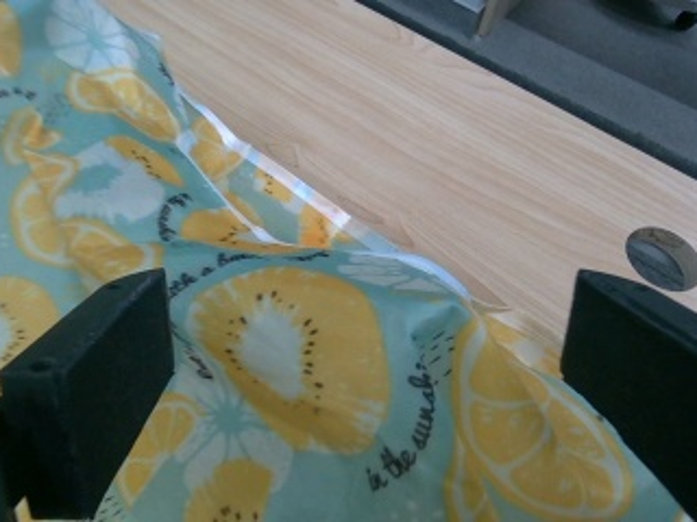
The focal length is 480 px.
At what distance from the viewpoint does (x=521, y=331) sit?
0.285m

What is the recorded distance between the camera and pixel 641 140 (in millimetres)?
1210

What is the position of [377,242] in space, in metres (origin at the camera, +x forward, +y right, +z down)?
(0.306, 0.019, -0.012)

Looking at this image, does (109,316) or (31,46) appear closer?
(109,316)

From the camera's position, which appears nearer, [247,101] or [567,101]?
[247,101]

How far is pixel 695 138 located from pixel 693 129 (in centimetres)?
3.0

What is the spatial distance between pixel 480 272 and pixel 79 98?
0.877ft

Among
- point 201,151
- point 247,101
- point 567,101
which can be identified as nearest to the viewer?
point 201,151

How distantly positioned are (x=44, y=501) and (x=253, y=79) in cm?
35.9

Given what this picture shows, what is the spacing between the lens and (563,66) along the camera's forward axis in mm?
1337

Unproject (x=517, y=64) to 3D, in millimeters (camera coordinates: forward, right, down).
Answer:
(1328, 466, -546)

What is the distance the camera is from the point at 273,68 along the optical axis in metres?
0.382

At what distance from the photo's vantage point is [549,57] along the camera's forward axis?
53.21 inches

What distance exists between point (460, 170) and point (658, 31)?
1.521 metres

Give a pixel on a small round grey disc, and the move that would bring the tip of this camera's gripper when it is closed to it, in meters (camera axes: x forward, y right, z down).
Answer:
(663, 257), offset (0.208, 0.204, -0.009)

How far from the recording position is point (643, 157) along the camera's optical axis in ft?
1.198

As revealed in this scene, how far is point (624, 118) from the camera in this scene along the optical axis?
1249mm

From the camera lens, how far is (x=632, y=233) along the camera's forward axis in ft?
1.080

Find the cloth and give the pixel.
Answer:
(301,349)
